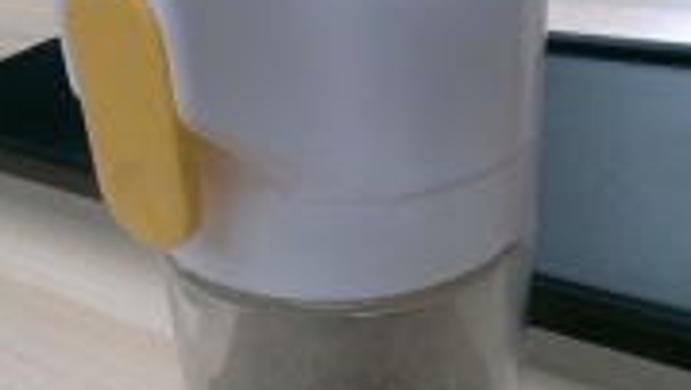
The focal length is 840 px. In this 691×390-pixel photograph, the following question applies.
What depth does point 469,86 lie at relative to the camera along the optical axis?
110 millimetres

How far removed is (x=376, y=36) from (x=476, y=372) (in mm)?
64

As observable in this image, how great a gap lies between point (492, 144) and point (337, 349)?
38 millimetres

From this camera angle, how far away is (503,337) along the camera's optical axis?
143 millimetres

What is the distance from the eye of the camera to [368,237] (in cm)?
11.6

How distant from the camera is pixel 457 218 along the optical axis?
0.392ft

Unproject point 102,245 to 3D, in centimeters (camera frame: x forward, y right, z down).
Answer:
(31.1, -9.3, 1.9)

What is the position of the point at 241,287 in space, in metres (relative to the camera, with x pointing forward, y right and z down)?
(0.122, -0.015, 0.014)

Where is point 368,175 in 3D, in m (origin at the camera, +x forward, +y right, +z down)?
(0.110, 0.003, -0.003)

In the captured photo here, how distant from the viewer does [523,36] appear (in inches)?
4.55

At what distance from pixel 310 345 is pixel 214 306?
1.6 centimetres

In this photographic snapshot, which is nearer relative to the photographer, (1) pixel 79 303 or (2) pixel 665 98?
(1) pixel 79 303

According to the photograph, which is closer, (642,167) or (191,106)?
(191,106)

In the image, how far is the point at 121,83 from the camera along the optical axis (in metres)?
0.098

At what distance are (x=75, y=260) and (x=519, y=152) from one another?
0.218m

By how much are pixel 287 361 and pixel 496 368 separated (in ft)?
0.121

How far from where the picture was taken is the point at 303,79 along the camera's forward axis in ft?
0.330

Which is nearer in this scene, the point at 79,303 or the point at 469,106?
the point at 469,106

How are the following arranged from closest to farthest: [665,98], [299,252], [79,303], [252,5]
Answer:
[252,5]
[299,252]
[79,303]
[665,98]

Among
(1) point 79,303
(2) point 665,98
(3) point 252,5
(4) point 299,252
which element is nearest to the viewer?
(3) point 252,5

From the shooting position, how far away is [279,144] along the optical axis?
0.105 m

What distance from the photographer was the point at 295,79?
0.329 feet

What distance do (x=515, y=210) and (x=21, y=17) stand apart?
0.545 metres
